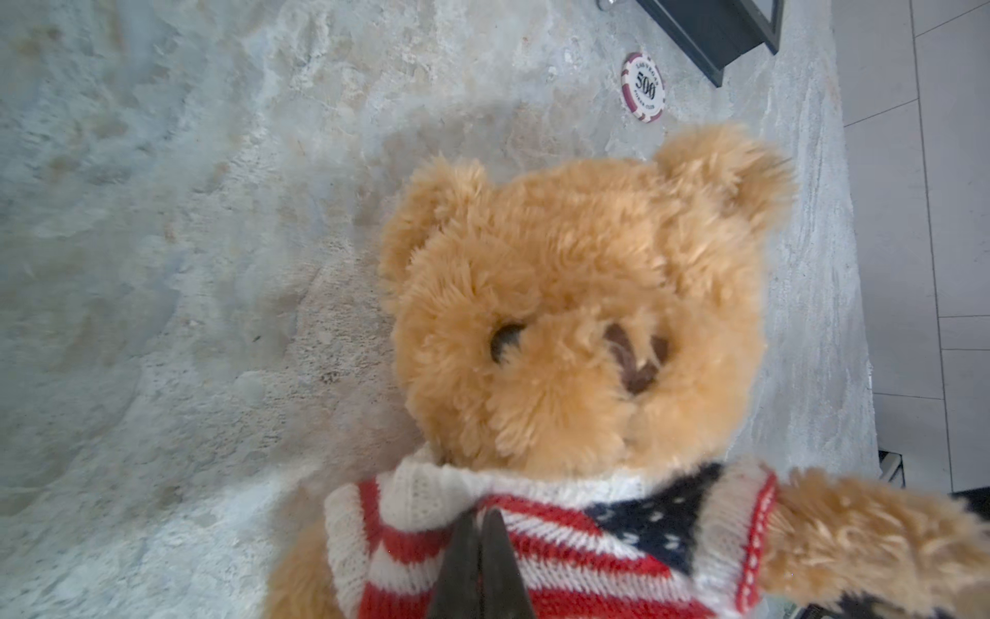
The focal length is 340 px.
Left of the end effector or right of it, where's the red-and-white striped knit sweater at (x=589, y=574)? right
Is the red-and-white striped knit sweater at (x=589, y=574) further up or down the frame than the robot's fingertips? down
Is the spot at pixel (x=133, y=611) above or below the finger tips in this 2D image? below
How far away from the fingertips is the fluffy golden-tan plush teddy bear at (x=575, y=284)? 6.8 cm
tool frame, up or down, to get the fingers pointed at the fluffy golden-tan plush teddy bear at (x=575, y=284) up
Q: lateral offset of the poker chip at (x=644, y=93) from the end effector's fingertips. right 11.5 cm
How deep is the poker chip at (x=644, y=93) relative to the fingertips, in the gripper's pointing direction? 20.8 cm
